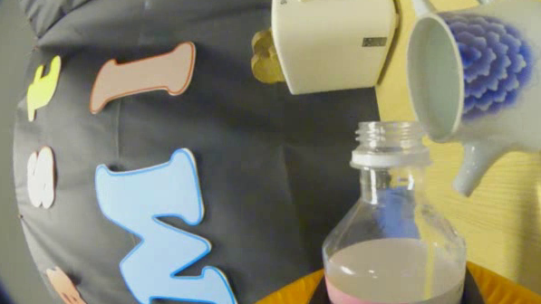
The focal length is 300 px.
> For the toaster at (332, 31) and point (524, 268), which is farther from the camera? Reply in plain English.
Of the two, the toaster at (332, 31) and point (524, 268), the farther is the toaster at (332, 31).
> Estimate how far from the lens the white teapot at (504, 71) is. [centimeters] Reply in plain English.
The distance between the lens and the white teapot at (504, 71) is 7.0 centimetres.
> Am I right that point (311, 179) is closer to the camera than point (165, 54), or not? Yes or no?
yes
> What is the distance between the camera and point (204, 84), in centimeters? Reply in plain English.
The camera sees point (204, 84) at a depth of 60.1 centimetres.
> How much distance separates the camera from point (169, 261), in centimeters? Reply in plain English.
The z-distance from the camera to point (169, 261) is 56.3 centimetres.
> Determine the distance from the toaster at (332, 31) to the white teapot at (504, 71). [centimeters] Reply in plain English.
A string stretched from the toaster at (332, 31) to the white teapot at (504, 71) would measure 28.4 centimetres.
